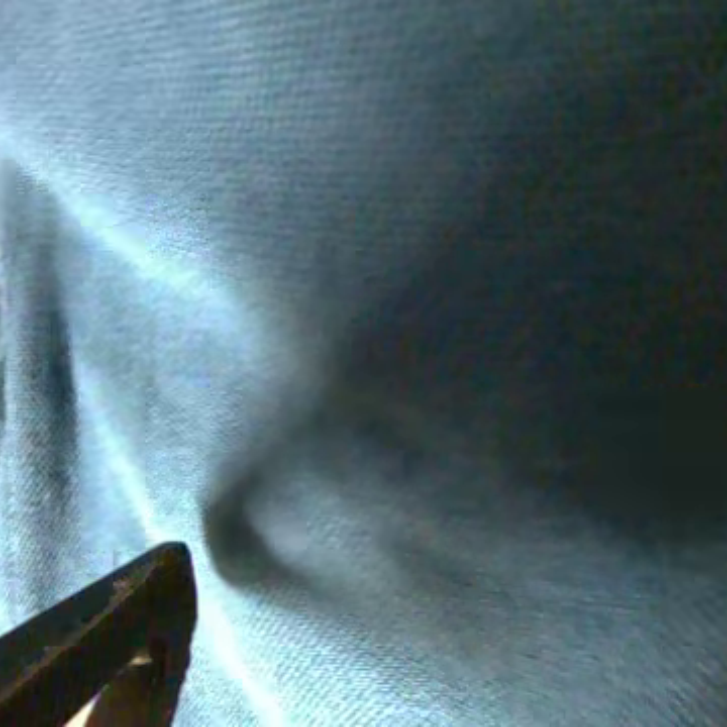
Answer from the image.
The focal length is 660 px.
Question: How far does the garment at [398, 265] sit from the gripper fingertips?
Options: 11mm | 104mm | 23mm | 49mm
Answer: 49mm

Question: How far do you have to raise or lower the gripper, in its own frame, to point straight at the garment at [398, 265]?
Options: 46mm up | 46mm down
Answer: 46mm up

